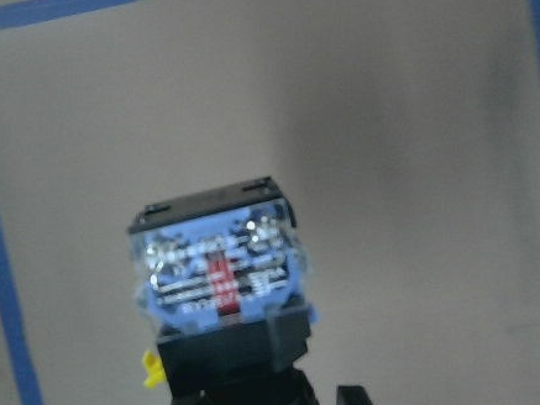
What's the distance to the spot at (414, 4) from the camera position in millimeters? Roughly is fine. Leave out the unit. 238
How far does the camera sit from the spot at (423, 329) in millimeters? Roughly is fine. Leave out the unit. 246
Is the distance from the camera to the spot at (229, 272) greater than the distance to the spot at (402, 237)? No
